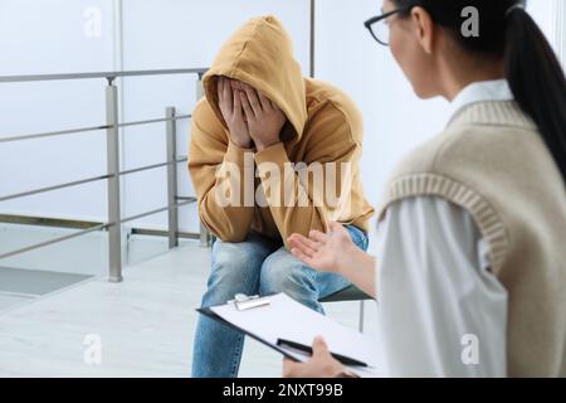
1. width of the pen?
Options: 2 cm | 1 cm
1 cm
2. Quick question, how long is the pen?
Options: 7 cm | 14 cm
14 cm
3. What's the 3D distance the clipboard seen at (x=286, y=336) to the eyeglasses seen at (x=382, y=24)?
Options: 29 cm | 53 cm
53 cm
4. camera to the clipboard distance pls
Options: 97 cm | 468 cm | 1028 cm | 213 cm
213 cm
